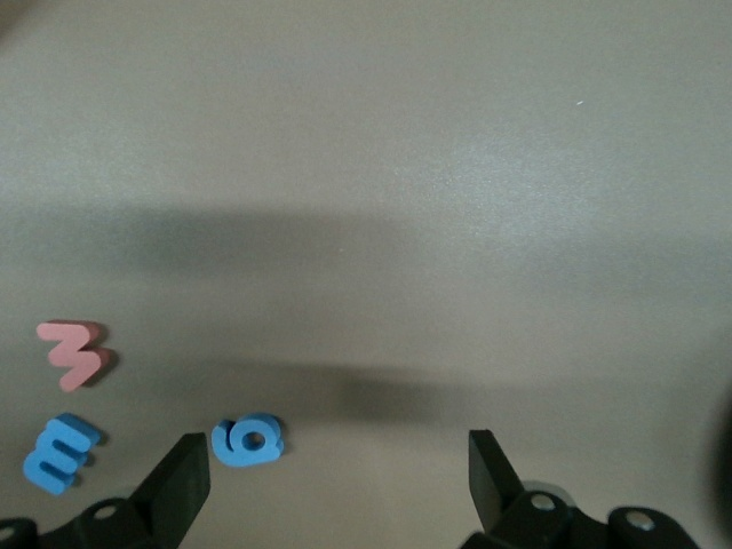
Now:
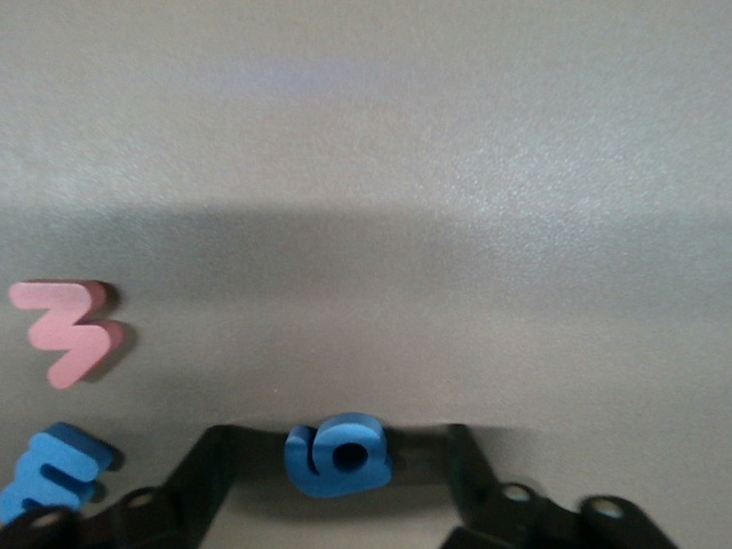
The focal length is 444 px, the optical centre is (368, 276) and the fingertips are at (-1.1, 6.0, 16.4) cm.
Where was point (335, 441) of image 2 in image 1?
[244, 431]
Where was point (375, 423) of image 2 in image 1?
[273, 420]
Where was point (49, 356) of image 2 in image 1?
[61, 370]
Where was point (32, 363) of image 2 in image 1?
[49, 374]
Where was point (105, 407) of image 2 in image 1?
[97, 403]
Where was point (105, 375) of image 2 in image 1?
[97, 383]
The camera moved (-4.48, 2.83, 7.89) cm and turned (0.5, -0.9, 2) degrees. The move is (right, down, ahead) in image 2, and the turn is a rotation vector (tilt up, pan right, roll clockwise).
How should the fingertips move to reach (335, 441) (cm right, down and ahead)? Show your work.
In image 1: (244, 431)
Lens distortion: small
Corrected for the turn = (244, 431) rotated by (-0.5, 0.9, -2) degrees = (257, 439)
Parallax in x = 257 − 335 = -78 px
Pixels from centre = 257 − 368 = -111 px
Depth = (focal length × move right − pixels from centre × move ahead) / parallax = (444 × (-4.48) − (-111) × 7.89) / (-78) = (-1989.12 − (-875.79)) / (-78) = -1113.33 / (-78) = 14.3 cm
Right of the camera = (x − centre x) × depth / focal length = (335 − 368) × 14.3 / 444 = -1.1 cm
Down from the camera = (y − centre y) × depth / focal length = (441 − 276) × 14.3 / 444 = 5.3 cm
From the fingertips = (right, down, depth) − fingertips = (-1.1, 5.3, 14.3) − (-1.1, 6.0, 16.4) = (0.0, -0.7, -2.1) cm
Between the fingers? yes
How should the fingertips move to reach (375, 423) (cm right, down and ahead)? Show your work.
In image 1: (273, 420)
Lens distortion: small
Corrected for the turn = (273, 420) rotated by (-0.5, 0.9, -2) degrees = (285, 427)
Parallax in x = 285 − 375 = -90 px
Pixels from centre = 285 − 368 = -83 px
Depth = (focal length × move right − pixels from centre × move ahead) / parallax = (444 × (-4.48) − (-83) × 7.89) / (-90) = (-1989.12 − (-654.87)) / (-90) = -1334.25 / (-90) = 14.8 cm
Right of the camera = (x − centre x) × depth / focal length = (375 − 368) × 14.8 / 444 = 0.2 cm
Down from the camera = (y − centre y) × depth / focal length = (423 − 276) × 14.8 / 444 = 4.9 cm
From the fingertips = (right, down, depth) − fingertips = (0.2, 4.9, 14.8) − (-1.1, 6.0, 16.4) = (1.3, -1.1, -1.6) cm
Between the fingers? maybe
